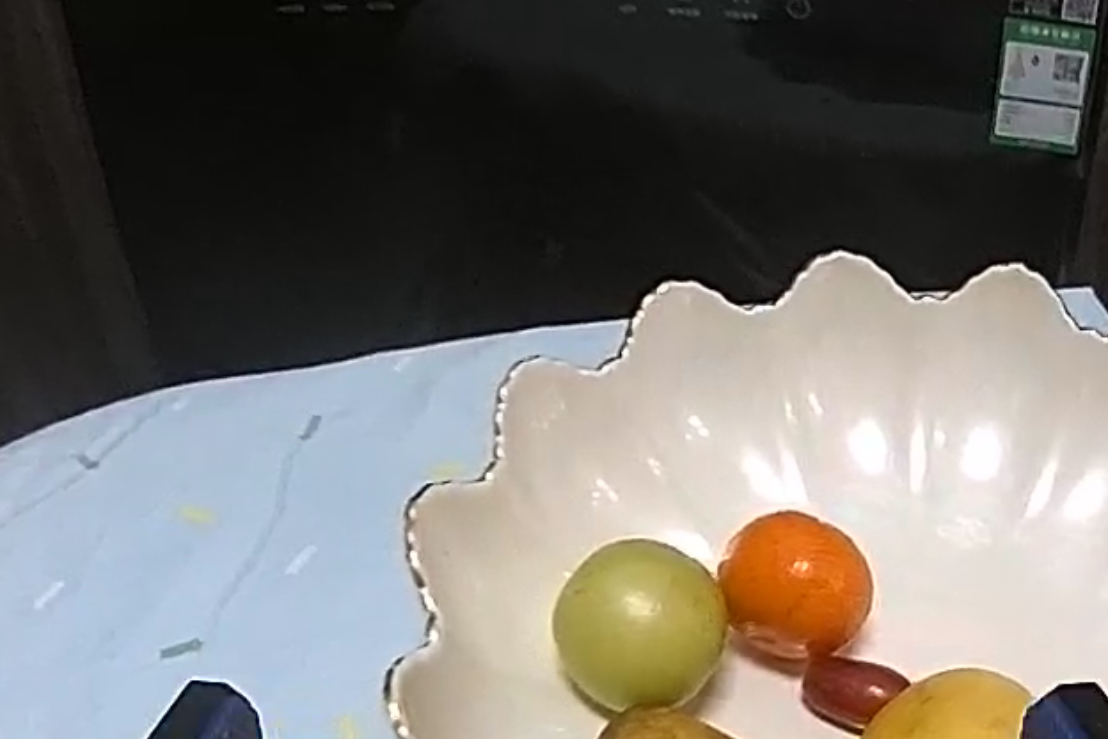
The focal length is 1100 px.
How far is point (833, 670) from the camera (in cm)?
29.5
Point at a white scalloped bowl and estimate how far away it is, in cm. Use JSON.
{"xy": [1062, 505], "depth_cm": 34.7}
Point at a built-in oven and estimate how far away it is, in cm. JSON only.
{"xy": [451, 55], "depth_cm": 54.0}
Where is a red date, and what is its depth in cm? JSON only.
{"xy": [846, 688], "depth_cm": 29.1}
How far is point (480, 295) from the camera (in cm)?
63.4
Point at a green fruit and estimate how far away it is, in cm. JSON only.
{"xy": [638, 617], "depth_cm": 27.9}
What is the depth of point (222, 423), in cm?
41.7
